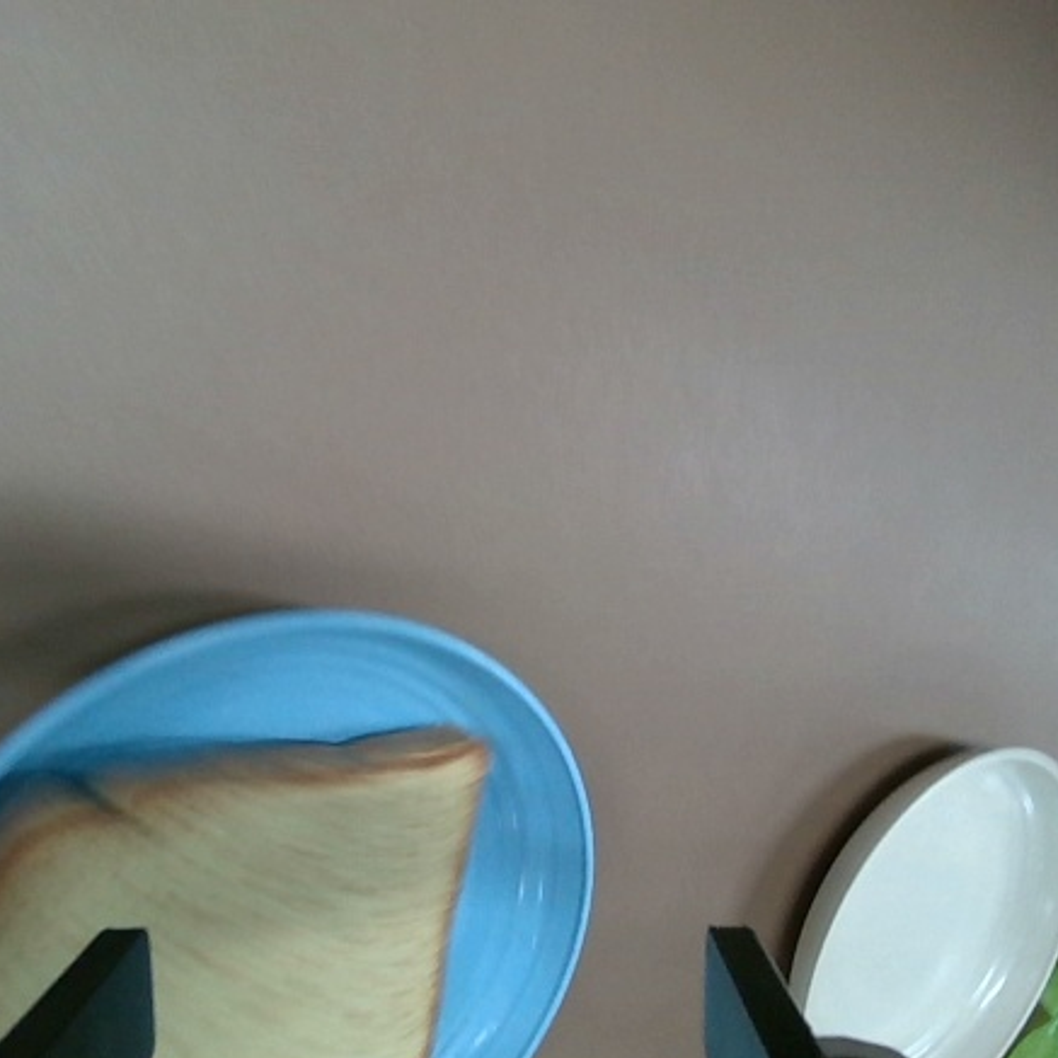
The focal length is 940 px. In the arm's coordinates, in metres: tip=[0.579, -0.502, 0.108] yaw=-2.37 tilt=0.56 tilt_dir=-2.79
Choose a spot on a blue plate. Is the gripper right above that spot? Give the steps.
Blue plate: pixel (330, 676)
Spot straight below the gripper: (256, 722)
Offset right in the picture ≈ 0.021 m
Offset up in the picture ≈ 0.010 m
Picture right, in the arm's axes = (cos(yaw), sin(yaw)) = (cos(-2.37), sin(-2.37)) = (-0.717, -0.697)
Picture up, in the arm's axes = (-sin(yaw), cos(yaw)) = (0.697, -0.717)
Move = offset right × picture right + offset up × picture up = 0.021 × (-0.717, -0.697) + 0.010 × (0.697, -0.717) = (-0.008, -0.022) m
Goal = tip + move = (0.579, -0.502) + (-0.008, -0.022) = (0.571, -0.524) m
Length of the move = √((-0.008)² + (-0.022)²) = 0.023 m
Lined up (within 0.02 m)? 0.023 ≥ 0.02, so no
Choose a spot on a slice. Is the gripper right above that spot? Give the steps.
Slice: pixel (286, 872)
Spot straight below the gripper: (256, 722)
Offset right in the picture ≈ 0.000 m
Offset up in the picture ≈ -0.036 m
Picture right, in the arm's axes = (cos(yaw), sin(yaw)) = (cos(-2.37), sin(-2.37)) = (-0.717, -0.697)
Picture up, in the arm's axes = (-sin(yaw), cos(yaw)) = (0.697, -0.717)
Move = offset right × picture right + offset up × picture up = 0.000 × (-0.717, -0.697) + (-0.036) × (0.697, -0.717) = (-0.025, 0.026) m
Goal = tip + move = (0.579, -0.502) + (-0.025, 0.026) = (0.554, -0.476) m
Length of the move = √((-0.025)² + 0.026²) = 0.036 m
Lined up (within 0.02 m)? 0.036 ≥ 0.02, so no
